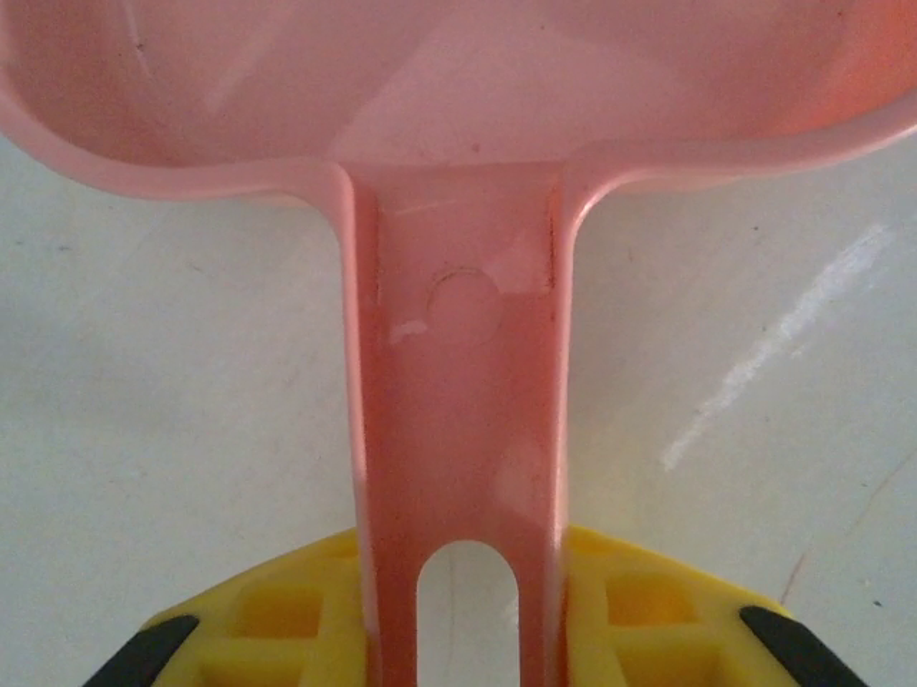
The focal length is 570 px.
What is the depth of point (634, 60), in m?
0.093
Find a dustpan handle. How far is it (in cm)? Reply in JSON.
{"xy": [456, 261], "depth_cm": 7.3}
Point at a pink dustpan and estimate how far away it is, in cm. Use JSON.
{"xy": [456, 132], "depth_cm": 9.7}
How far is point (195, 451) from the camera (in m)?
0.112
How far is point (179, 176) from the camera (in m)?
0.068
